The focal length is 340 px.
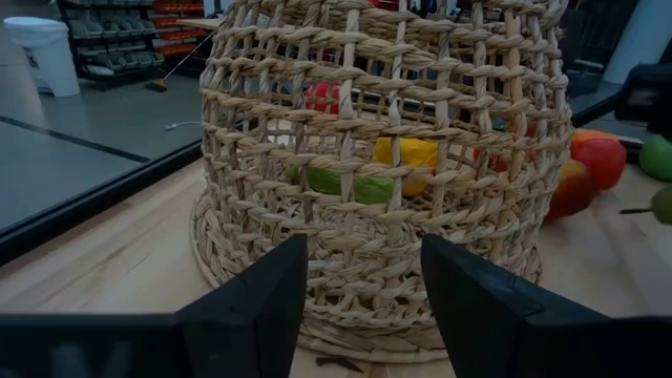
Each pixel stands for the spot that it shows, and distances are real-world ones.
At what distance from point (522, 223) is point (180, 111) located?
3.468 metres

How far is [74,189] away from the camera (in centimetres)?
189.5

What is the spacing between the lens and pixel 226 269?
0.943 feet

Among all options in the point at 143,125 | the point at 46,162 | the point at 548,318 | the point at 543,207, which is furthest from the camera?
the point at 143,125

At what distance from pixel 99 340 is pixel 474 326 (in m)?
0.070

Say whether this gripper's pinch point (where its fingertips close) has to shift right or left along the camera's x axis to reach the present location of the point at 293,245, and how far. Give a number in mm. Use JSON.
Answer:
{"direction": "left", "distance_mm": 23}

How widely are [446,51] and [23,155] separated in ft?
9.484

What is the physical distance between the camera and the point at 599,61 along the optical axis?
399.0 centimetres

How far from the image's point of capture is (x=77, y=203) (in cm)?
34.2

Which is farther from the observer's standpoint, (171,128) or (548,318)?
(171,128)

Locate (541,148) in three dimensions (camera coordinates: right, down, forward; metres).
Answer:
(0.128, -0.027, 0.213)

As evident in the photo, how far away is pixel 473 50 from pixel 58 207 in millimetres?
394

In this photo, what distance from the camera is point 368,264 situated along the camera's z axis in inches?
8.18

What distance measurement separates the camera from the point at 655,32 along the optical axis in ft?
11.482

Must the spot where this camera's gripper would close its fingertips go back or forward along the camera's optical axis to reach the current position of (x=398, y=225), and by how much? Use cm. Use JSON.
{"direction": "forward", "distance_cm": 8.8}

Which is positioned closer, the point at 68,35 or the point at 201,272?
the point at 201,272

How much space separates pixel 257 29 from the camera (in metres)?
0.208

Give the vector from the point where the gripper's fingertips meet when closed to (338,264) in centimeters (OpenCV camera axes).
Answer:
(-1.0, 2.6, 10.2)

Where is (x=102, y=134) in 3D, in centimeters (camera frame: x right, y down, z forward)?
(-180.5, -43.7, 257.5)

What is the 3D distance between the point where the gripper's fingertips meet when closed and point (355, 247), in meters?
0.093

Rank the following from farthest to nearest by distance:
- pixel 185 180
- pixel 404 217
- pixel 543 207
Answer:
pixel 185 180
pixel 543 207
pixel 404 217

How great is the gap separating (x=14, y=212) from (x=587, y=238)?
7.468 ft

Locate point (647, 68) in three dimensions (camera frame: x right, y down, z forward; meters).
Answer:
(0.272, -0.108, 0.296)

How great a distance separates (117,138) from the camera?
254.0 cm

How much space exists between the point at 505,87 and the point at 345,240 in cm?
13.2

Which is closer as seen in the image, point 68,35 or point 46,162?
point 46,162

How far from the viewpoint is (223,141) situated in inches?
8.85
